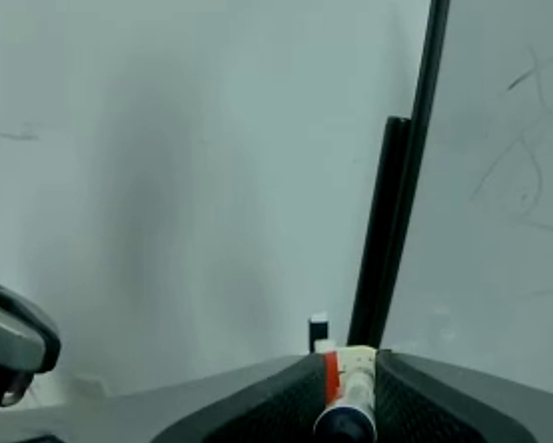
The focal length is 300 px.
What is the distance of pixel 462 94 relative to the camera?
11.8 centimetres

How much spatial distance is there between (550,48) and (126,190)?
2.110 feet

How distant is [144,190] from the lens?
1.919ft

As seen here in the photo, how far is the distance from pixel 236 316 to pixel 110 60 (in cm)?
57.4

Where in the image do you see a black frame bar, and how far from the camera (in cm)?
(406, 190), 17.3 cm

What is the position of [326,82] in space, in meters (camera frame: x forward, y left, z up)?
(0.532, -0.086, 0.264)

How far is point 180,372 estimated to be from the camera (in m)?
0.734

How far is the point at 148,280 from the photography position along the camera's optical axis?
2.123 feet

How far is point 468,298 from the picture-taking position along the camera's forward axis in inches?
4.28

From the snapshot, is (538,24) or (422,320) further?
(422,320)

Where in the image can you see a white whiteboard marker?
[346, 394]

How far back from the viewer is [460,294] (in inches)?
4.52

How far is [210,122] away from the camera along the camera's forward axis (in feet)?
1.803

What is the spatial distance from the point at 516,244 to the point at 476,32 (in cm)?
10.2

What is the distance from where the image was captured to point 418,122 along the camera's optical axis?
159 millimetres

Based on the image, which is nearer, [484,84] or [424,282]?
[484,84]

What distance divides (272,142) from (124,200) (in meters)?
0.309

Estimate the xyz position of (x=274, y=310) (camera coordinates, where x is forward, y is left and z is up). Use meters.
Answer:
(0.687, 0.009, -0.202)

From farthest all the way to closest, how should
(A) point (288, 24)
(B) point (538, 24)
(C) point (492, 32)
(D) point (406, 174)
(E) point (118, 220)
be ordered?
(E) point (118, 220) → (A) point (288, 24) → (D) point (406, 174) → (C) point (492, 32) → (B) point (538, 24)
